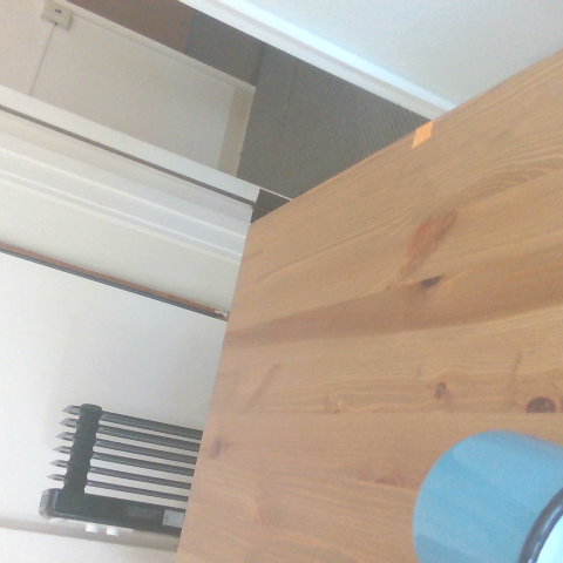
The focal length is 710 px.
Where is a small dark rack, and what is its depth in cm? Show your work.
Position in the image: (174, 445)
Opposite edges: (108, 526), (132, 417)
Size in pixels = √((132 − 108)² + (526 − 417)²) = 112 px
Real size ≈ 31.9 cm
Depth = focal length × real size / size in pixels = 710 × 31.9 / 112 = 202.2 cm
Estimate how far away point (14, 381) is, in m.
2.244
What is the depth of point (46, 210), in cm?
236.6
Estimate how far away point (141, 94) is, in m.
3.142
